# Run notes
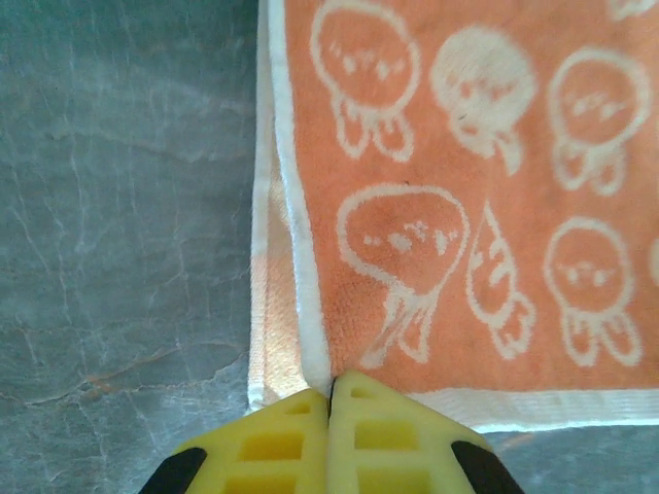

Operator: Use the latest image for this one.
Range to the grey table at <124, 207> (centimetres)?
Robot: 15.9
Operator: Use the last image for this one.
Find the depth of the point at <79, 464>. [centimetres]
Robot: 16.5
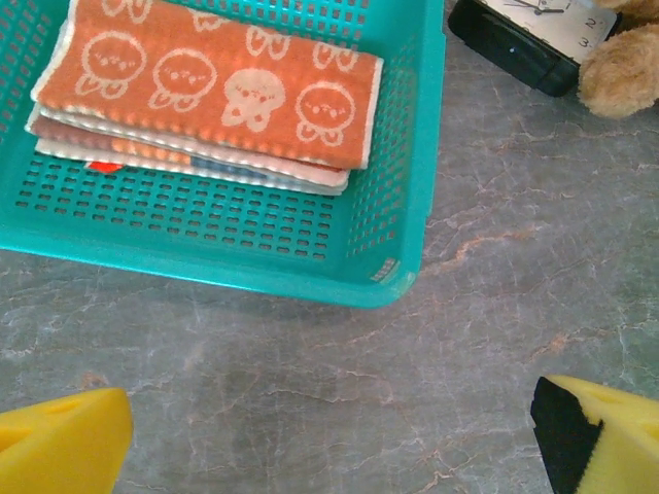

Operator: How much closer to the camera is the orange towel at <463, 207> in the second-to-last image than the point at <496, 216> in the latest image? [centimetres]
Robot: 19.6
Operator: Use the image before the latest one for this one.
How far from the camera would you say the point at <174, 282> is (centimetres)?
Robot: 16.5
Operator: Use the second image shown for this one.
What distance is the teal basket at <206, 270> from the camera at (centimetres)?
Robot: 22.2
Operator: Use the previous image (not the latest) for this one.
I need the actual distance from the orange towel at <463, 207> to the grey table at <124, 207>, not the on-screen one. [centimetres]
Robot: 14.0
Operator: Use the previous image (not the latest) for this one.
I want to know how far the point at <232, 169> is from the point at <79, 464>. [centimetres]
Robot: 13.7
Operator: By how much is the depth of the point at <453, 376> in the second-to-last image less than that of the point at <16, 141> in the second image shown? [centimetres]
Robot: 16.2
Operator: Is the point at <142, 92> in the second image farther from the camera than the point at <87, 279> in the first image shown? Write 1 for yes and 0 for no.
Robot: 1
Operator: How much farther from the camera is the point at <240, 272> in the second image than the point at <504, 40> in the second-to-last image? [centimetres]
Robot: 4.5
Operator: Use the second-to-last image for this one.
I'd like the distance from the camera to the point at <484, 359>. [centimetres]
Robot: 17.3
